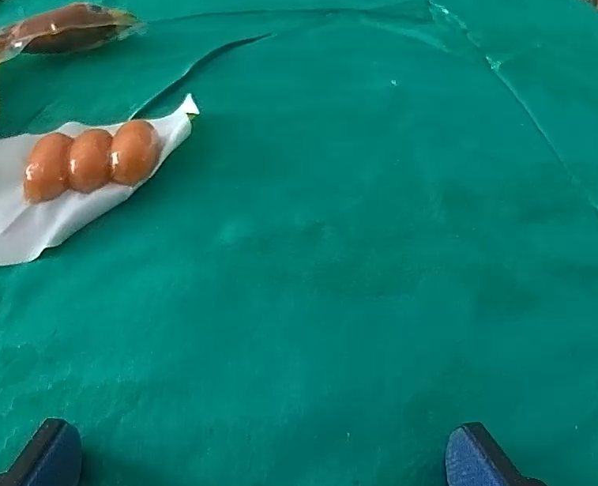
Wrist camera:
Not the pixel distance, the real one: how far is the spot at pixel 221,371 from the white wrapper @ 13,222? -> That's roughly 9.4 cm.
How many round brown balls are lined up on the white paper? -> There are three round brown balls lined up on the white paper.
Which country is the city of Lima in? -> Lima is in Peru.
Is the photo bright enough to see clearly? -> Yes, the photo is evenly lit and bright enough to see clearly.
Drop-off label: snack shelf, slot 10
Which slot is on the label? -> The label says slot 10.
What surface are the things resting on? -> They are resting on a green, slightly creased sheet or covering.
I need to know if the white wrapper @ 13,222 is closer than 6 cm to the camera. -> No
